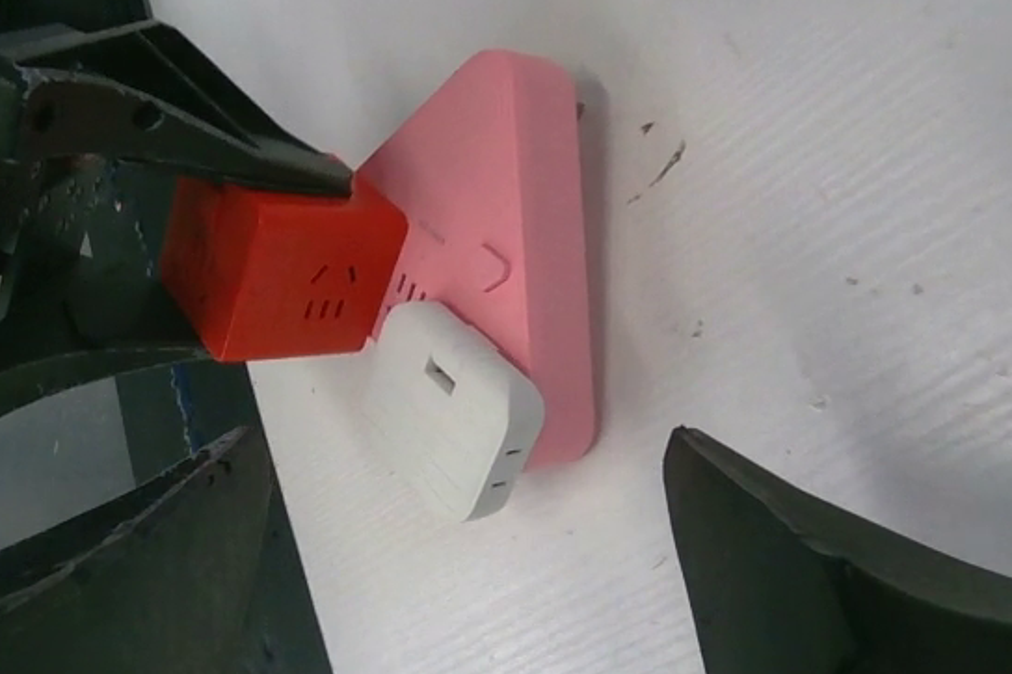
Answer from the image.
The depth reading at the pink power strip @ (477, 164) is 25.3 centimeters.
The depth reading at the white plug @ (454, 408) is 24.9 centimeters.
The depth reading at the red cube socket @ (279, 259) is 25.6 centimeters.
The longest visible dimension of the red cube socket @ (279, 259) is 8.4 centimeters.
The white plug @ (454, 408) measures 6.7 centimeters across.
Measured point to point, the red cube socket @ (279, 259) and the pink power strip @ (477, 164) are 6.9 centimeters apart.
